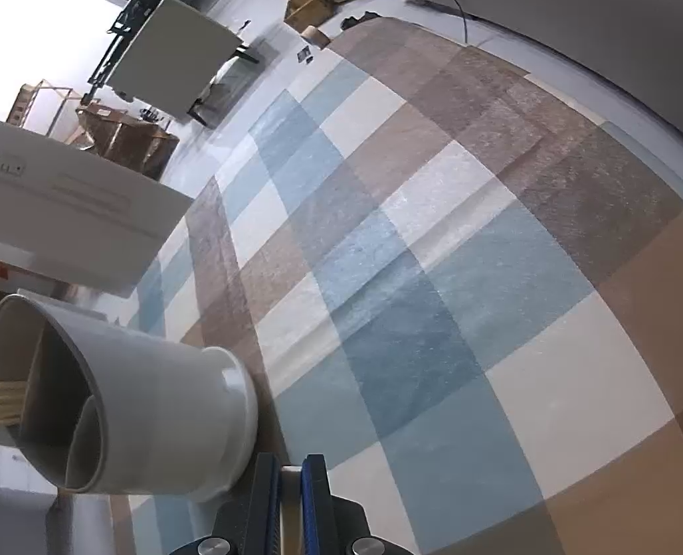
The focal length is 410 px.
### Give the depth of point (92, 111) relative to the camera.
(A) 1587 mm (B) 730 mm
(A)

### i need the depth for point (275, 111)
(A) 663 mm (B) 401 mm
(B)

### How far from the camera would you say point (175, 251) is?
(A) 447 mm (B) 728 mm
(A)

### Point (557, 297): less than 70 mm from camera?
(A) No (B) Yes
(A)

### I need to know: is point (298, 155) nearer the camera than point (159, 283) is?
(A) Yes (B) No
(A)

